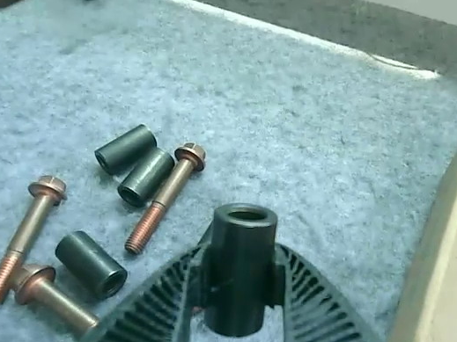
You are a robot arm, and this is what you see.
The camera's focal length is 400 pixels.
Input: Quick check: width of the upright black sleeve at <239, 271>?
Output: I'd estimate 2.1 centimetres.
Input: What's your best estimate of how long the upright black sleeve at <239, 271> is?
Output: 3.9 centimetres, roughly.
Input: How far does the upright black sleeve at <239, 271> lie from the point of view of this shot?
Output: Roughly 11.1 centimetres from the viewpoint.
